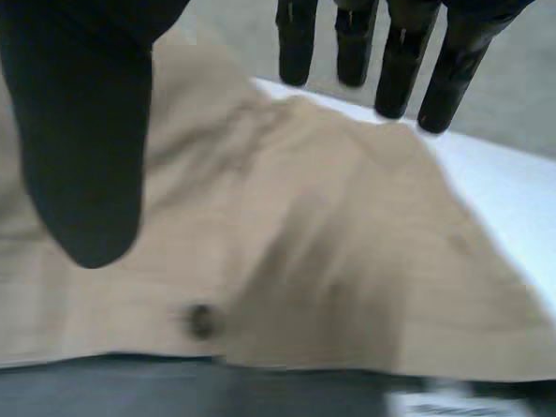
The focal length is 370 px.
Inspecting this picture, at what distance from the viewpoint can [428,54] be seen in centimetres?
65.8

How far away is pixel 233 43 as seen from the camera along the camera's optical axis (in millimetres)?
803

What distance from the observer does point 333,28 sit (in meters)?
0.708

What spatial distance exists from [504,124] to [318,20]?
1.302 ft

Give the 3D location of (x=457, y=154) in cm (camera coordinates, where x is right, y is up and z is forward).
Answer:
(30.7, 9.3, 62.4)

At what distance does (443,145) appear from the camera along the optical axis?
64.5 cm

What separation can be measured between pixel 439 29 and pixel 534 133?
24.9 centimetres

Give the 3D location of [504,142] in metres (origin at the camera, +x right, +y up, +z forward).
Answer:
(0.415, 0.120, 0.665)

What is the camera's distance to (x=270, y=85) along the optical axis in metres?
0.783

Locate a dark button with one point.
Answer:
(203, 320)

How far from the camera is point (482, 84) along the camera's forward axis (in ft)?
2.108

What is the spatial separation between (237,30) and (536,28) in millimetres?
552

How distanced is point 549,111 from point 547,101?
0.056 ft

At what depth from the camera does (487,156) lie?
2.058 feet

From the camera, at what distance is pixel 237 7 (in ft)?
2.514
